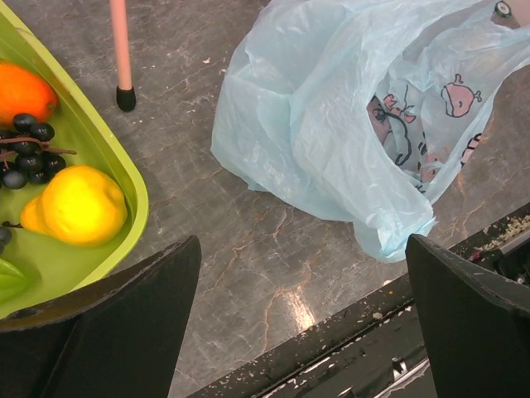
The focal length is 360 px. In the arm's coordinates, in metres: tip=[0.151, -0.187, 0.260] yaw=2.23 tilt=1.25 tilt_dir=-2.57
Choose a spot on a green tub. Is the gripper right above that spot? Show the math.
Green tub: pixel (60, 267)
Where the gripper would land: (239, 300)
Offset right in the image ~ -0.169 m
Offset up in the image ~ 0.025 m
Image right, in the arm's axes = (cos(yaw), sin(yaw)) = (cos(2.23), sin(2.23)) = (-0.612, 0.790)
Image up, in the arm's axes = (-sin(yaw), cos(yaw)) = (-0.790, -0.612)
Move = offset right * image right + offset up * image up = -0.169 * (-0.612, 0.790) + 0.025 * (-0.790, -0.612) = (0.084, -0.149) m
Target = tip + move = (0.151, -0.187) + (0.084, -0.149) = (0.235, -0.336) m
Distance to move = sqrt(0.084**2 + (-0.149)**2) = 0.171 m
Lined up (within 0.02 m)? 0.171 >= 0.02, so no
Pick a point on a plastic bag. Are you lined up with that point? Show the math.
Plastic bag: pixel (411, 76)
Where the gripper would land: (239, 300)
Offset right in the image ~ 0.188 m
Offset up in the image ~ 0.269 m
Image right, in the arm's axes = (cos(yaw), sin(yaw)) = (cos(2.23), sin(2.23)) = (-0.612, 0.790)
Image up, in the arm's axes = (-sin(yaw), cos(yaw)) = (-0.790, -0.612)
Move = offset right * image right + offset up * image up = 0.188 * (-0.612, 0.790) + 0.269 * (-0.790, -0.612) = (-0.328, -0.016) m
Target = tip + move = (0.151, -0.187) + (-0.328, -0.016) = (-0.177, -0.203) m
Distance to move = sqrt((-0.328)**2 + (-0.016)**2) = 0.328 m
Lined up (within 0.02 m)? 0.328 >= 0.02, so no
